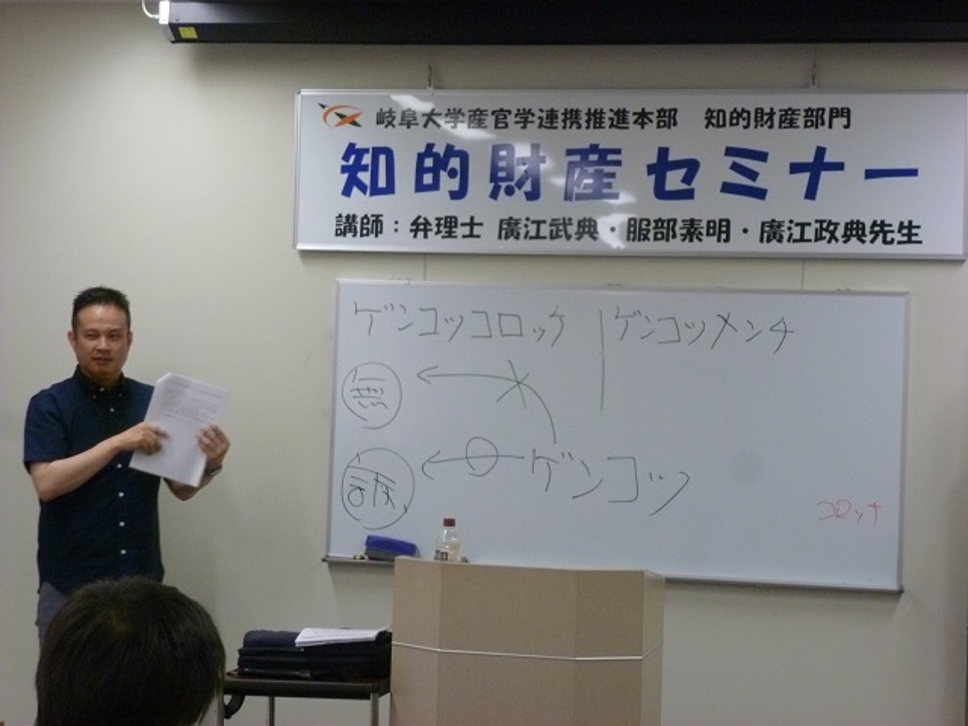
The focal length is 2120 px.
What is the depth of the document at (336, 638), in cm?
564.0
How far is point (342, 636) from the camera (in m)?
5.630
